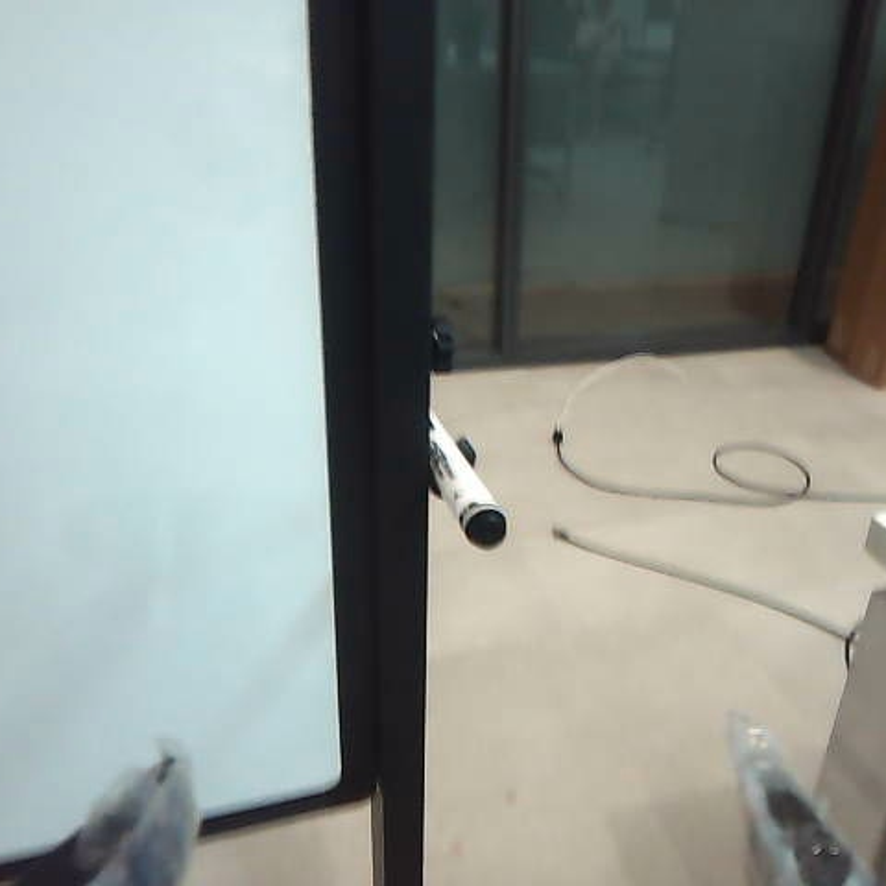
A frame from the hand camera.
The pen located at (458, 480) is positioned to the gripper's left.
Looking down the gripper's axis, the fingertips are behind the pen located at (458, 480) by 19.1 centimeters.
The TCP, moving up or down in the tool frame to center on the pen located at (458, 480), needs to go 9.1 centimeters down.
